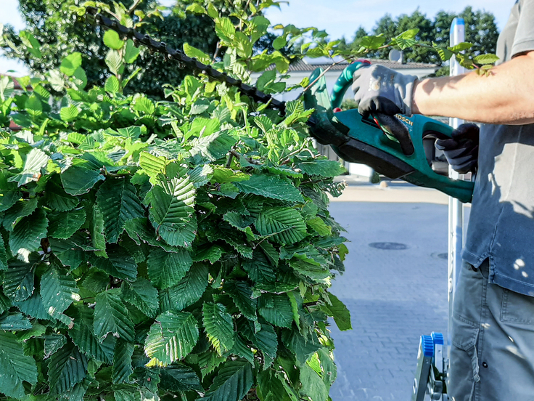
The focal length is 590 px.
The glove cuff at (405,92) lies at roughly 4 feet from the camera.
In this image, the depth of the green and black trimmer housing at (379,137) is roughly 5 feet.
The camera is separated from the black and gray work glove at (382,91) by 4 feet.
